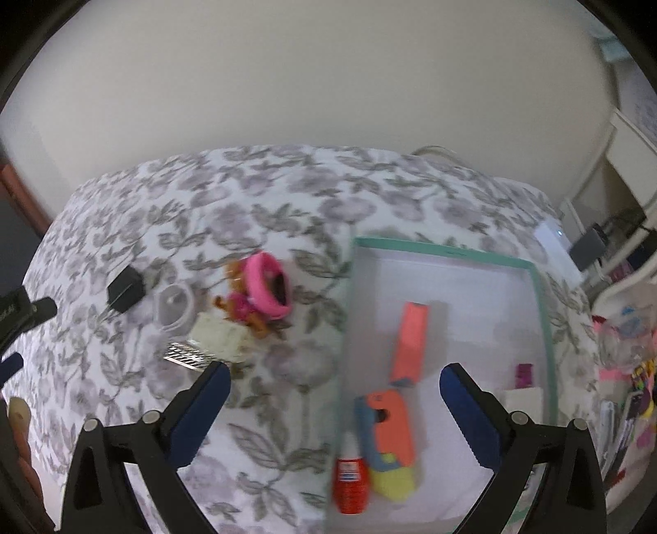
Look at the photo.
What's nearer the camera in this picture, the black adapter at pixel (125,287) or the orange block at pixel (410,341)?
the orange block
What depth would a depth sensor at the camera report for the red-capped bottle at pixel (349,481) in inches?
6 inches
For this image, determine the depth of the white adapter at pixel (523,404). I need it in inches.
6 inches
